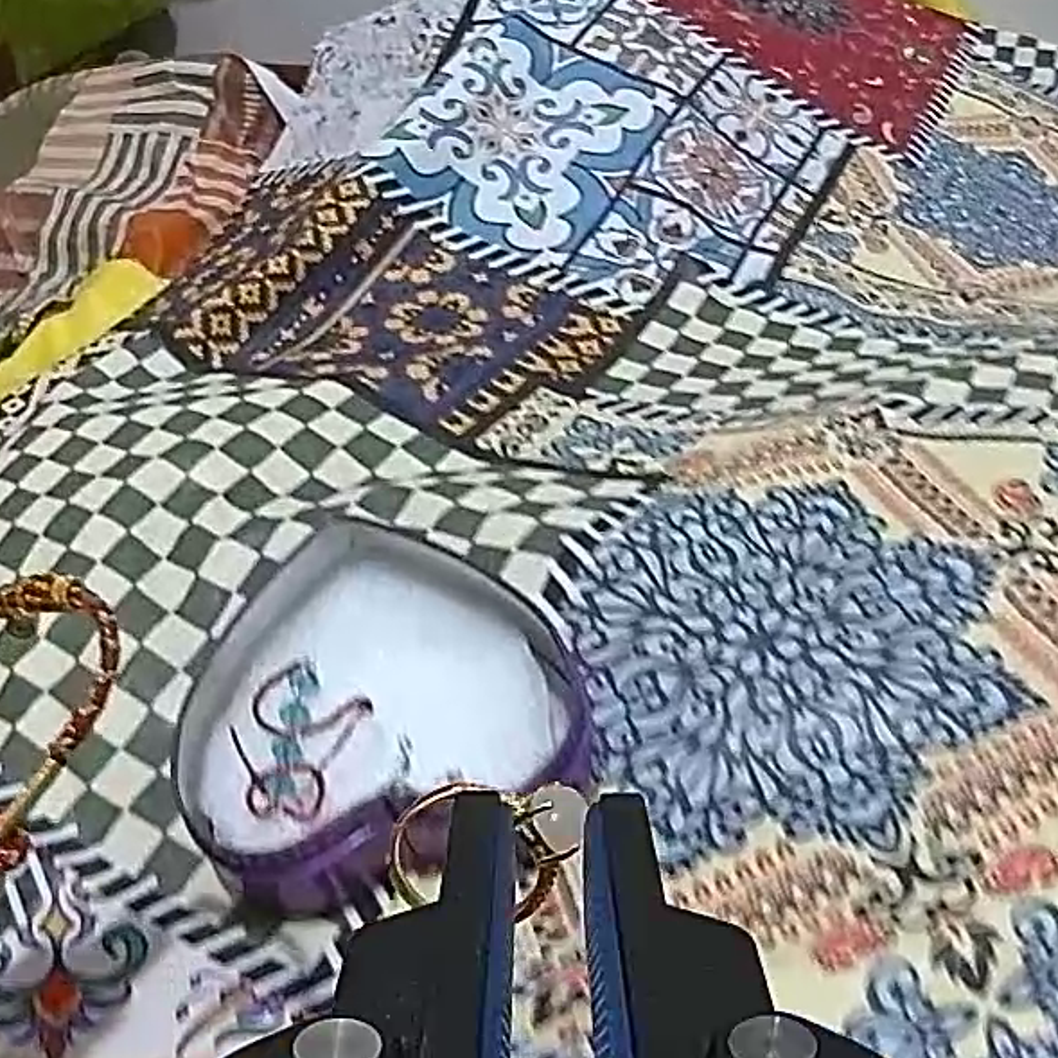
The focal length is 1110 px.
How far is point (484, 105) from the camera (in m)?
0.514
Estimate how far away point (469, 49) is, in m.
0.523
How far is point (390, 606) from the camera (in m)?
0.293
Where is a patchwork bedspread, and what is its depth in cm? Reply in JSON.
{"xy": [922, 520], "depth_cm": 31.4}
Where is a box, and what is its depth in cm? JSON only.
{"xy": [385, 717], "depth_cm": 26.6}
